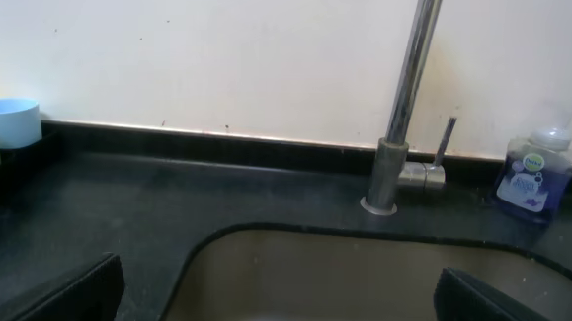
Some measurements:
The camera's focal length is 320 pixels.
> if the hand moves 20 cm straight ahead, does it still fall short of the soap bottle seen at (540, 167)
yes
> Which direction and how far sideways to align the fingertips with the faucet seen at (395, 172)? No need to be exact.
14 cm to the right
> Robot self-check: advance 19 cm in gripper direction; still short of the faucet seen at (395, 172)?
yes
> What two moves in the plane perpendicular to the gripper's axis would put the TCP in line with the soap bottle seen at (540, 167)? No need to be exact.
32 cm to the right, then 12 cm down
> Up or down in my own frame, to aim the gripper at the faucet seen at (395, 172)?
down
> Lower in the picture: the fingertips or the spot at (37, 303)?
the spot at (37, 303)
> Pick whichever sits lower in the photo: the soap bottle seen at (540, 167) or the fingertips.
the fingertips
